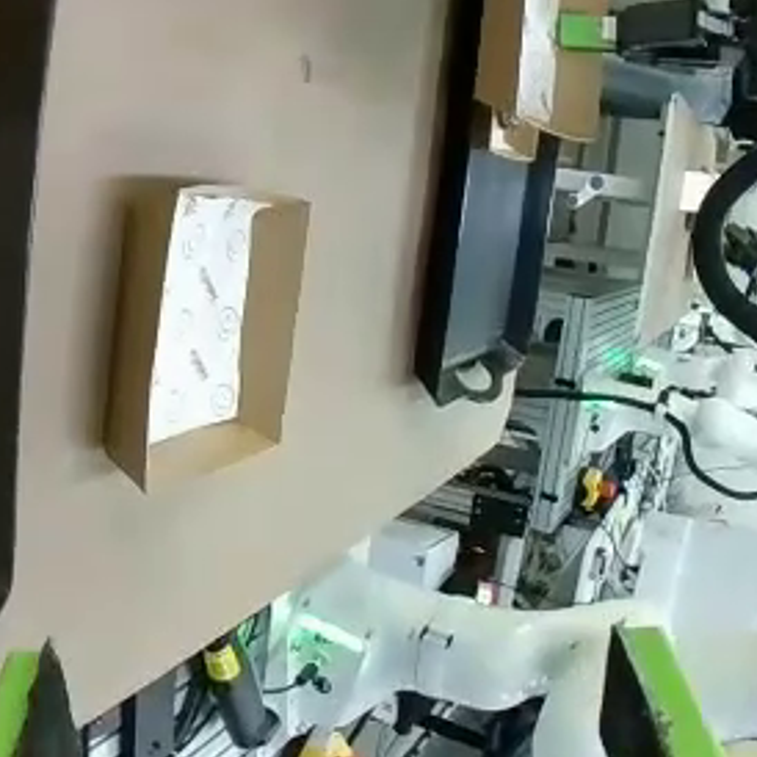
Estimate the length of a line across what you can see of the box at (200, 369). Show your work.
Real span: about 15.1 cm
Endpoints: (189, 475), (221, 187)
Apparent span = sqrt((221 - 189)^2 + (475 - 187)^2) = 290 px
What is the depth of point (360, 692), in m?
1.059
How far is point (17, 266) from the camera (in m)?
0.358
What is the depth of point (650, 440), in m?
2.952
